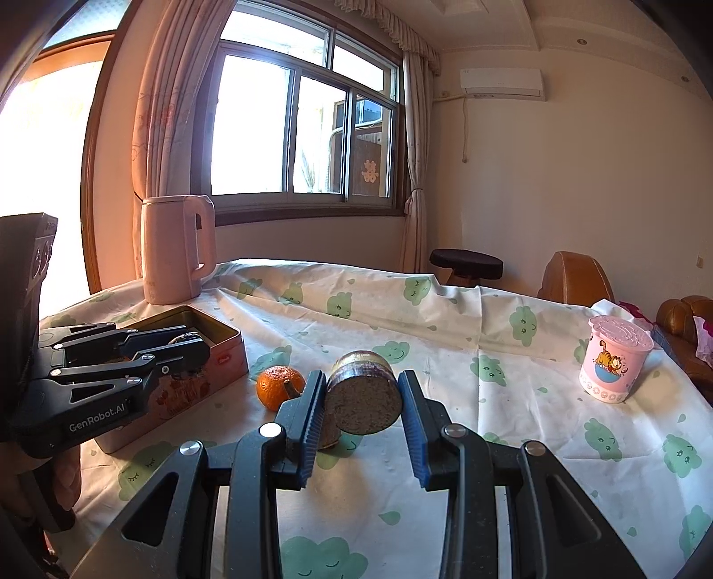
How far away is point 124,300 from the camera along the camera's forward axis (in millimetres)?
432

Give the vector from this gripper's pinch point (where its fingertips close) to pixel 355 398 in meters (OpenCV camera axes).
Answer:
(-0.003, 0.000, -0.024)

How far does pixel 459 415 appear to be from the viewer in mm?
231

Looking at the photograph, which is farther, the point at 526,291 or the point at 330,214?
the point at 526,291

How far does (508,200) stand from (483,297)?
7.113ft

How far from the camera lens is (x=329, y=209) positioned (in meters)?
1.71

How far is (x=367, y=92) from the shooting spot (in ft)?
5.46

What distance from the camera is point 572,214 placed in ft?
5.45

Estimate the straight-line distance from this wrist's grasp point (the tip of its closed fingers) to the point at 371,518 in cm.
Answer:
10.1

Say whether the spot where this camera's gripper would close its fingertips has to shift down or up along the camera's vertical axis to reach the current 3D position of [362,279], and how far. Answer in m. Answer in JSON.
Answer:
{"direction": "up", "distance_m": 0.082}

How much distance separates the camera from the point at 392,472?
0.17 m

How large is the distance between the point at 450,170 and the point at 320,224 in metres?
1.47

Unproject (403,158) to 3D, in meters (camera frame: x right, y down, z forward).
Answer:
(0.394, -1.316, 2.156)

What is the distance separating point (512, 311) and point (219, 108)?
1.55m

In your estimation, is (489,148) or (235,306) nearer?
(235,306)

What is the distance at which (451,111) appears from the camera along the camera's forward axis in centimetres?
203.5

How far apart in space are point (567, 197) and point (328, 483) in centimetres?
251.3

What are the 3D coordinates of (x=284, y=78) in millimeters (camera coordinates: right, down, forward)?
(-463, -1420, 1211)

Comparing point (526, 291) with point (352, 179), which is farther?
point (526, 291)

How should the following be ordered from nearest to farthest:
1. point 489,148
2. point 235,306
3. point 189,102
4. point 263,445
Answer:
point 263,445 → point 235,306 → point 189,102 → point 489,148

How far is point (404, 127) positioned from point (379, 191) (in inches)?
26.69

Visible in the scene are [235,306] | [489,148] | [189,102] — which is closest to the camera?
[235,306]

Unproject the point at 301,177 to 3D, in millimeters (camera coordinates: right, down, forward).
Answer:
(-368, -832, 1586)

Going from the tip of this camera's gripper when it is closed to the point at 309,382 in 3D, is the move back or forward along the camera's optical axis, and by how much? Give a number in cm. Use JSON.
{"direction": "back", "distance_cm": 2.2}

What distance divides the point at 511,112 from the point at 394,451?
2.72 m

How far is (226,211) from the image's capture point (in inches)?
47.08

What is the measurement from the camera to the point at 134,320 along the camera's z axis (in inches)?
14.72
